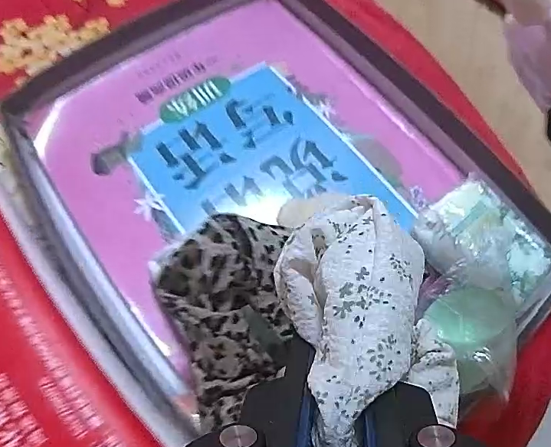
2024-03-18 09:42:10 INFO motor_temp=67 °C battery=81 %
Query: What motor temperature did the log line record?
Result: The log line recorded a motor temperature of 67 °C.
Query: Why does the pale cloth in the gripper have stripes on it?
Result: It's floral, not striped.
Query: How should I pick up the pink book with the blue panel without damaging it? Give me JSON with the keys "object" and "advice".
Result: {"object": "pink book", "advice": "Move the things resting on it first, then lift it flat with support underneath so the cover doesn't bend."}
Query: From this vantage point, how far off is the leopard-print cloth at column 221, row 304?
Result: about 17.7cm
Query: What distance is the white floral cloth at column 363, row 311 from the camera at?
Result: about 9.8cm
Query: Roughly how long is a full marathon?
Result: About 42.2 kilometres.
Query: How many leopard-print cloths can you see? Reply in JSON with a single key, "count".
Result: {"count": 1}
